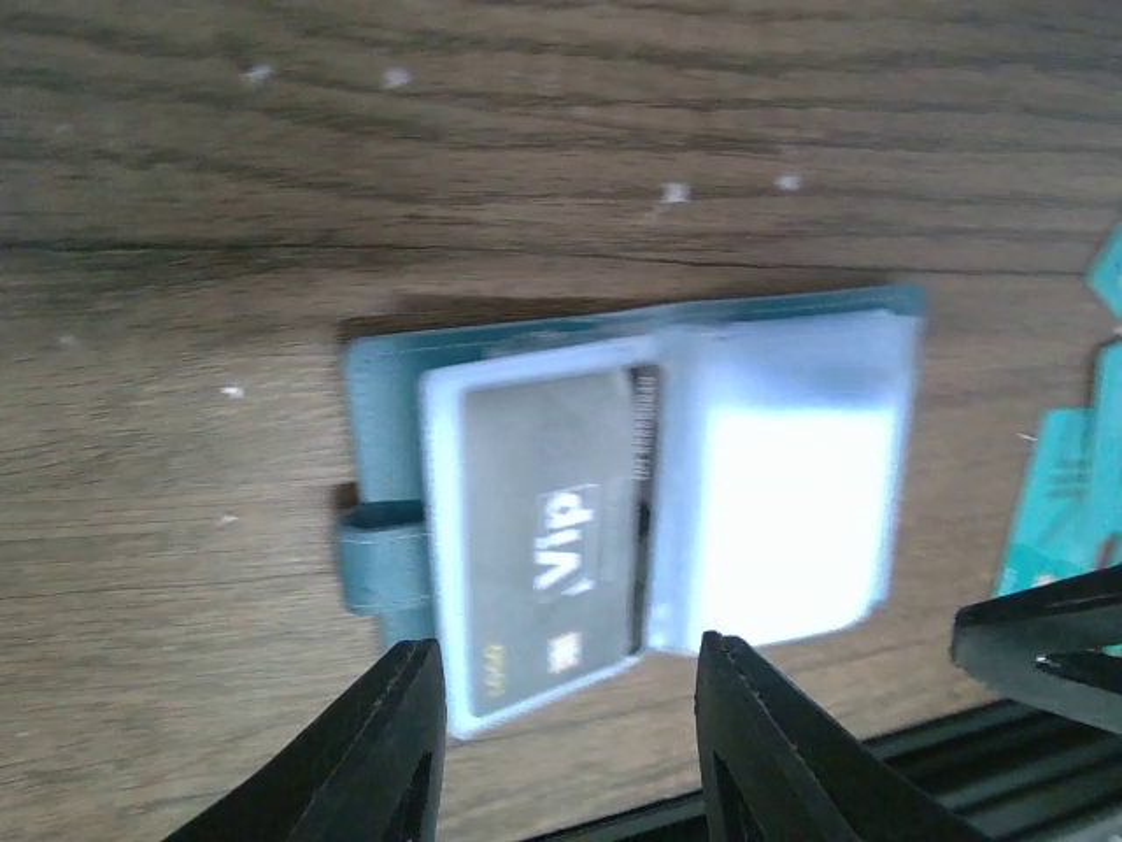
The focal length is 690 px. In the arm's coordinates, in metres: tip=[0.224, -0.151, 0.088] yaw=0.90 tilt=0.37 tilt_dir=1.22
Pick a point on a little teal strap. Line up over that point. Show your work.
Little teal strap: pixel (379, 535)
Going straight down, the gripper lands at: (473, 503)
Gap right in the picture ≈ -0.020 m
Gap up in the picture ≈ -0.008 m
Picture right, in the arm's axes = (cos(yaw), sin(yaw)) = (cos(0.90), sin(0.90)) = (0.622, 0.783)
Picture up, in the arm's axes = (-sin(yaw), cos(yaw)) = (-0.783, 0.622)
Move = gap right × picture right + gap up × picture up = -0.020 × (0.622, 0.783) + (-0.008) × (-0.783, 0.622) = (-0.006, -0.021) m
Goal = tip + move = (0.224, -0.151) + (-0.006, -0.021) = (0.218, -0.172) m
Length of the move = √((-0.006)² + (-0.021)²) = 0.022 m
Lined up before the move (within 0.02 m)? 0.022 ≥ 0.02, so no
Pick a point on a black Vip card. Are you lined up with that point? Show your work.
Black Vip card: pixel (558, 448)
Going straight down, the gripper lands at: (473, 503)
Gap right in the picture ≈ 0.022 m
Gap up in the picture ≈ 0.008 m
Picture right, in the arm's axes = (cos(yaw), sin(yaw)) = (cos(0.90), sin(0.90)) = (0.622, 0.783)
Picture up, in the arm's axes = (-sin(yaw), cos(yaw)) = (-0.783, 0.622)
Move = gap right × picture right + gap up × picture up = 0.022 × (0.622, 0.783) + 0.008 × (-0.783, 0.622) = (0.007, 0.022) m
Goal = tip + move = (0.224, -0.151) + (0.007, 0.022) = (0.231, -0.129) m
Length of the move = √(0.007² + 0.022²) = 0.023 m
Lined up (within 0.02 m)? 0.023 ≥ 0.02, so no
